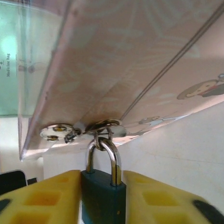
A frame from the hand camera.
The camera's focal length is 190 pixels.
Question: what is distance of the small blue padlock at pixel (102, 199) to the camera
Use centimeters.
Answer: 7.8 centimeters

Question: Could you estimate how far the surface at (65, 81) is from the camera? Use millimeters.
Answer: 51 millimeters

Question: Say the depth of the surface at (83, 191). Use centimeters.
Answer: 9.0 centimeters

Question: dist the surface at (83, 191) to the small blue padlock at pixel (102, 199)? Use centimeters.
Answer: 1.6 centimeters

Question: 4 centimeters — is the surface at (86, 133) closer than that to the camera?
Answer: no

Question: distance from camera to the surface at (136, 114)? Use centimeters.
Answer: 9.0 centimeters

